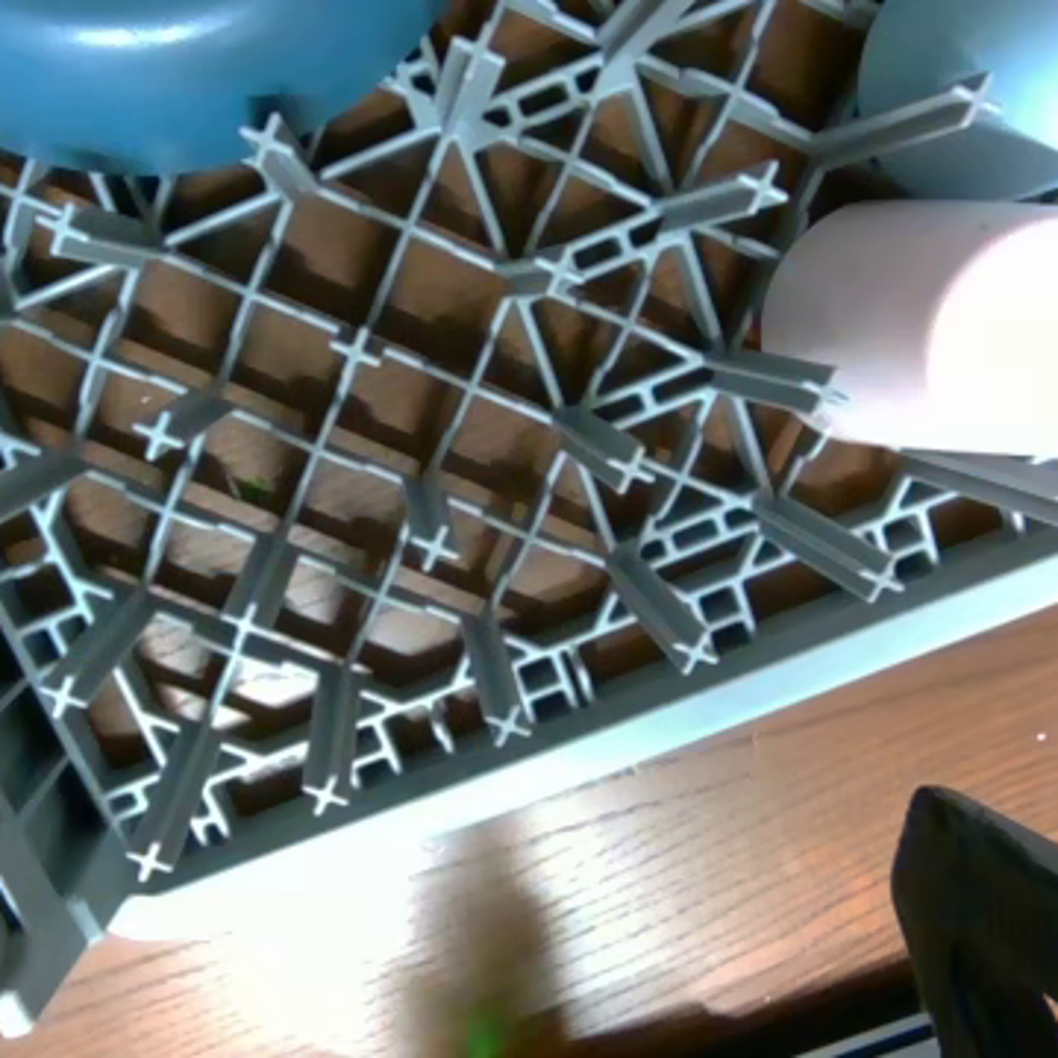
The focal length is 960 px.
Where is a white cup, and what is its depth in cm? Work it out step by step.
Location: (980, 307)
Endpoints: (962, 450), (968, 203)
Size in pixels = √((968 − 962)² + (450 − 203)²) = 247 px
Real size ≈ 6.0 cm
Distance from the camera = focal length × real size / size in pixels = 960 × 6.0 / 247 = 23.3 cm
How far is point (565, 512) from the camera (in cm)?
33.0
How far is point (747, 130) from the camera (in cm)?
29.9
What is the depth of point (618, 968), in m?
0.38
